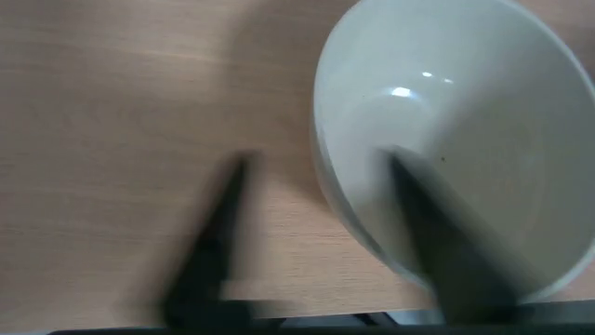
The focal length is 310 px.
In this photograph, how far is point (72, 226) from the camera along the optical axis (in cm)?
13.4

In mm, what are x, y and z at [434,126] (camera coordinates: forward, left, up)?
(195, -89, 29)

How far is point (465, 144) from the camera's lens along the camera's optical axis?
192 millimetres

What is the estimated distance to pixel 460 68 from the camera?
0.175 m

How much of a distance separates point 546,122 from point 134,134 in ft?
0.704

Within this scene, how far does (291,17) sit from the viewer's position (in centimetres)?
18.2

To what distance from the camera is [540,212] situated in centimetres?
15.5

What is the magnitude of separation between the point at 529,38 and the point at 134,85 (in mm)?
202

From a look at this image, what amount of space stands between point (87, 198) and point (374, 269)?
14.2 cm

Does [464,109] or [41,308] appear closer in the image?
[41,308]

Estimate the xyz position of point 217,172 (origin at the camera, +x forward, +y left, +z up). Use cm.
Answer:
(15.2, 4.0, -0.1)

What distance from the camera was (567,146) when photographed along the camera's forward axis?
152 mm

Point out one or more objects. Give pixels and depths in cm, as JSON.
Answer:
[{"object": "deep bowl", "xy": [465, 121], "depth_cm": 19.0}]

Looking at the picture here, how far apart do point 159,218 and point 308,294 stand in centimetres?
8.0

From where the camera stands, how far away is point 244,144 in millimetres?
158

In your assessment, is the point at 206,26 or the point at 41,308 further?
the point at 206,26

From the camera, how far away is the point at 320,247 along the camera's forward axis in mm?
153

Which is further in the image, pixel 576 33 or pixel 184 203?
pixel 576 33
